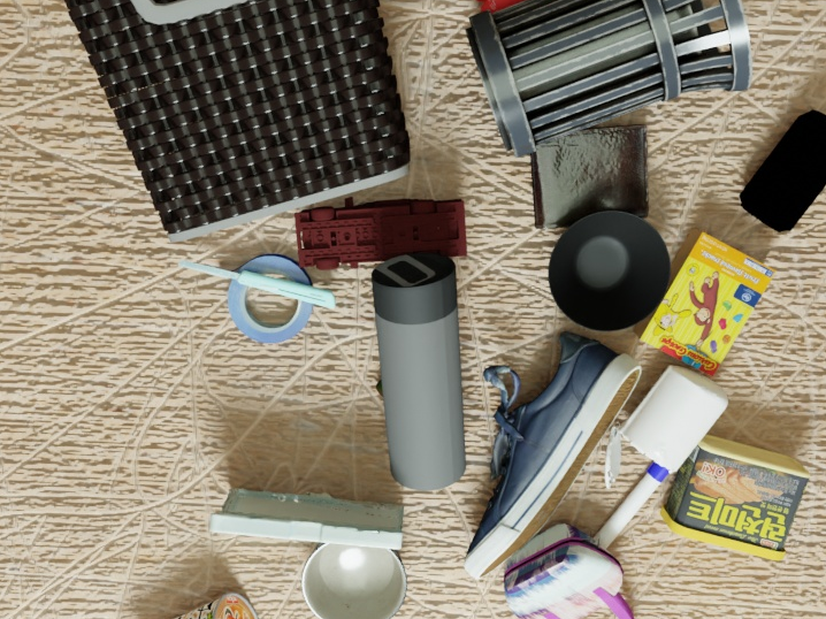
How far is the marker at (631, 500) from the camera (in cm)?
117.9
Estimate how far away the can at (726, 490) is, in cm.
114.8
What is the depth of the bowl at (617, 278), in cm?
109.2
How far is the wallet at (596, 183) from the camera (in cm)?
108.1
